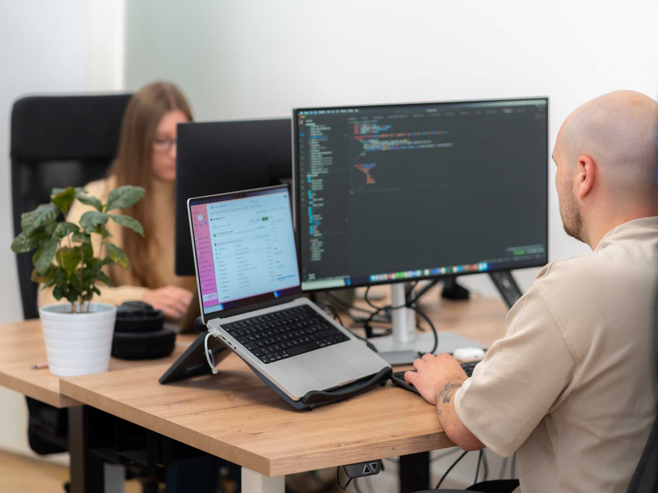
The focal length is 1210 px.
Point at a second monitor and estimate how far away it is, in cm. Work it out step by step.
Pixel: (419, 190)
Endpoints: (299, 206), (547, 173)
Span in pixels = sqrt((547 - 299)^2 + (206 - 173)^2) = 250 px
Actual span: about 49.1 cm
Depth = focal length * actual span / span in pixels = 1210 * 49.1 / 250 = 237.6 cm
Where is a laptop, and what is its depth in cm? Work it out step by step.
Pixel: (268, 295)
Endpoints: (205, 197), (329, 390)
Span in pixels = sqrt((329 - 205)^2 + (390 - 197)^2) = 229 px
Actual span: about 41.5 cm
Depth = focal length * actual span / span in pixels = 1210 * 41.5 / 229 = 219.3 cm
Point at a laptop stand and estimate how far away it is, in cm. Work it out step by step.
Pixel: (220, 350)
Endpoints: (178, 358), (384, 384)
Span in pixels = sqrt((384 - 178)^2 + (384 - 358)^2) = 208 px
Actual span: about 37.0 cm
Depth = focal length * actual span / span in pixels = 1210 * 37.0 / 208 = 215.2 cm
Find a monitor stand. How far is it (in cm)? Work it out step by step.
Pixel: (410, 337)
Endpoints: (370, 338), (485, 348)
Span in pixels = sqrt((485 - 370)^2 + (348 - 338)^2) = 115 px
Actual span: about 23.3 cm
Depth = focal length * actual span / span in pixels = 1210 * 23.3 / 115 = 245.2 cm
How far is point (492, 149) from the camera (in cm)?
241.2
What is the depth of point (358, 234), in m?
2.33
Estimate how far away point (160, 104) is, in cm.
313.9
